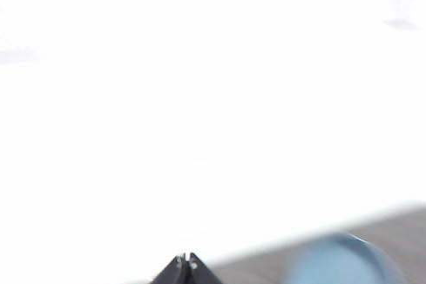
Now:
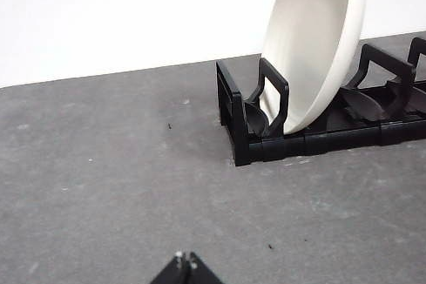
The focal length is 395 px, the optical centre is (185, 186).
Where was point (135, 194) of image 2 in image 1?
out of view
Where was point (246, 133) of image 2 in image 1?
out of view
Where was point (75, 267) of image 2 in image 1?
out of view
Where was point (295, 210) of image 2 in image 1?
out of view
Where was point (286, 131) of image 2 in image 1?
out of view
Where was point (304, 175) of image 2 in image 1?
out of view
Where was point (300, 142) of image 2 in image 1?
out of view
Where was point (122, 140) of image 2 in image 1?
out of view
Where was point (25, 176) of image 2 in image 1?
out of view
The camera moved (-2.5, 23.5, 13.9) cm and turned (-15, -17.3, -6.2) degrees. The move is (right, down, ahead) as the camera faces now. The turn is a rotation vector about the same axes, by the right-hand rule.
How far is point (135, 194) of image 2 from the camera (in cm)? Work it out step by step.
Same point in image 1: out of view, so can't triangulate
Depth by eye ≈ 38.7 cm
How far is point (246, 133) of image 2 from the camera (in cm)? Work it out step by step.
Same point in image 1: out of view, so can't triangulate
Depth by eye ≈ 40.3 cm
